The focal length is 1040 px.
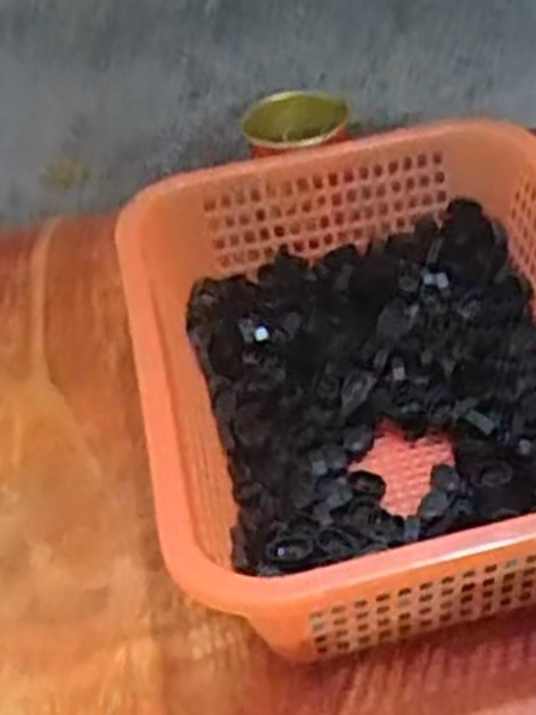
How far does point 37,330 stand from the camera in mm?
699

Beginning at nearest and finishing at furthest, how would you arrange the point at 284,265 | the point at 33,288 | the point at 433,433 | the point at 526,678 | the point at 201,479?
the point at 526,678 → the point at 201,479 → the point at 433,433 → the point at 284,265 → the point at 33,288

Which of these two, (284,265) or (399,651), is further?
(284,265)

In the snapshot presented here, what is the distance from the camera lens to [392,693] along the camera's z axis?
1.456ft

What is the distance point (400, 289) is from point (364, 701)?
0.902 feet

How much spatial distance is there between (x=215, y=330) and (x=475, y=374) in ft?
0.503

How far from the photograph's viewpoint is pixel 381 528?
50.4 cm

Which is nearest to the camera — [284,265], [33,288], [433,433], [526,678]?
[526,678]

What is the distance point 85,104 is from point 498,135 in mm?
303

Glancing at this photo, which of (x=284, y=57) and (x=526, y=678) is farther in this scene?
(x=284, y=57)

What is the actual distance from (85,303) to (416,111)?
306 mm

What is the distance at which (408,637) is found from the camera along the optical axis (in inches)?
18.14

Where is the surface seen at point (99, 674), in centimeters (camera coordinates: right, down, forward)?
(-7.9, 14.8, 48.1)

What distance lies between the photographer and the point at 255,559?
0.479 metres

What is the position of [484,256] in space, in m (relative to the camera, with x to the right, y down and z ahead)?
(0.133, -0.061, 0.639)

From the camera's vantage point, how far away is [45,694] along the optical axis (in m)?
0.478

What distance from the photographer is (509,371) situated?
567 mm

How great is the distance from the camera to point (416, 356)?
1.971 feet

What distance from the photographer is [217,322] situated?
62.3 cm

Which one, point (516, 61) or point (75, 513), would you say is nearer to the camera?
point (75, 513)

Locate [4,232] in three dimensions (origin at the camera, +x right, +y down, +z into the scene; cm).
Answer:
(-18.7, -8.6, 79.6)

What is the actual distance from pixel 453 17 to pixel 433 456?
358mm

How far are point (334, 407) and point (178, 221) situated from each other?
15.0 centimetres
